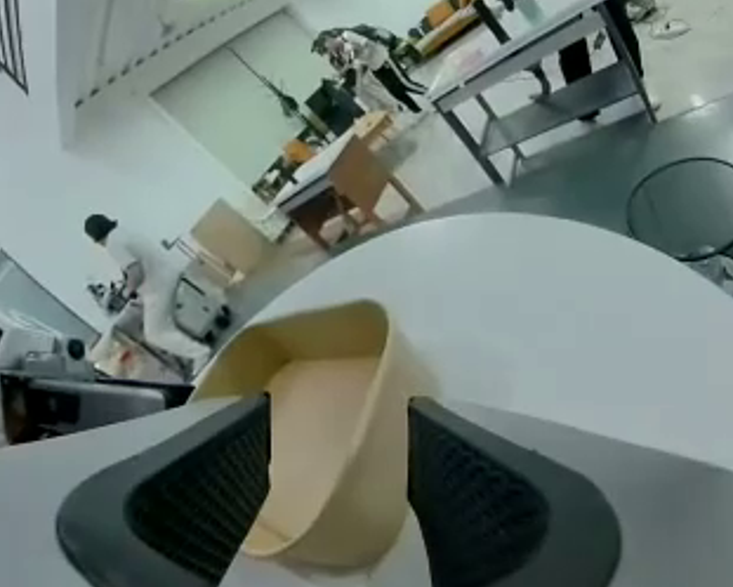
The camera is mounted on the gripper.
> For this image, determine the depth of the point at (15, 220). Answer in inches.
100.8 inches
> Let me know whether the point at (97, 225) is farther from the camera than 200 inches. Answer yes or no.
No
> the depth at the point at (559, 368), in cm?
13.7 centimeters
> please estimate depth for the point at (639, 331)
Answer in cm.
11.7 centimeters
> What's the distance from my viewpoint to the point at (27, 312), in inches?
107.1 inches
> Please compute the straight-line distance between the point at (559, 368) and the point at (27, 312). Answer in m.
4.309 meters
